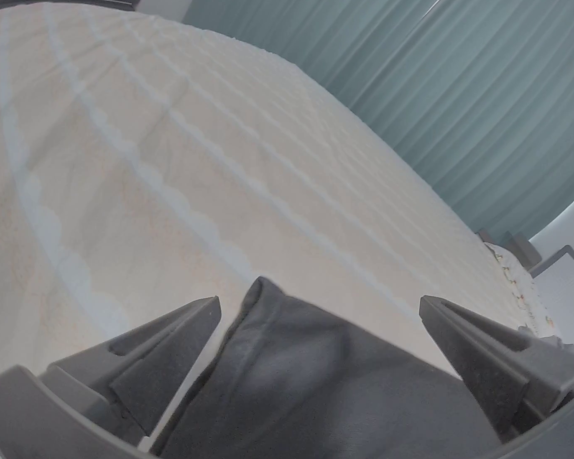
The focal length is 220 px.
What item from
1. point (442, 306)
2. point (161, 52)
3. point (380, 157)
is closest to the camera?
point (442, 306)

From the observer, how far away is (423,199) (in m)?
0.603

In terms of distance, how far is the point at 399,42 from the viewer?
83.9 cm

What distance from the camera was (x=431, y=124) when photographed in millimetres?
1008

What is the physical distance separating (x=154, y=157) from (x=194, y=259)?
0.089 metres

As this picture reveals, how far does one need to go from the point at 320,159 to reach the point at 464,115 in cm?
125.3

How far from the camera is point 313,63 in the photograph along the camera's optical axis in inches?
43.78

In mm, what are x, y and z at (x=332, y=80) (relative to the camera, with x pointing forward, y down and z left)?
(1123, -914, -261)

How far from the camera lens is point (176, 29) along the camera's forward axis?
33.6cm

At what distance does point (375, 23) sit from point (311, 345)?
1508 mm

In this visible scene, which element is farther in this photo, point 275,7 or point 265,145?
point 275,7

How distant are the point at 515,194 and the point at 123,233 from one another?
1850 millimetres

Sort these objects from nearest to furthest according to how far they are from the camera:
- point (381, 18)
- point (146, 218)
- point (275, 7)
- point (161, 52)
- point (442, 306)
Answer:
1. point (442, 306)
2. point (146, 218)
3. point (161, 52)
4. point (381, 18)
5. point (275, 7)

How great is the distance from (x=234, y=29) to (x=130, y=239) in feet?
5.969

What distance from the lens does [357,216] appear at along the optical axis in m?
0.271

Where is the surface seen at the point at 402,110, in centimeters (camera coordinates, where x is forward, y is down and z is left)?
(104.2, -69.6, -67.8)

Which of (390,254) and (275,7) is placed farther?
(275,7)

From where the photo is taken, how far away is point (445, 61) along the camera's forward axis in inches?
30.94

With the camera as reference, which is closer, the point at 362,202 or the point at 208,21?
the point at 362,202

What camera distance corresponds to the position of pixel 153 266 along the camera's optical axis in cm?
11.1

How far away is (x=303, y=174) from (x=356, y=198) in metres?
0.097

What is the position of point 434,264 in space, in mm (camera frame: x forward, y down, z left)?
(326, 68, -252)

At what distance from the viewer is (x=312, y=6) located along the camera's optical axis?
2.990 feet
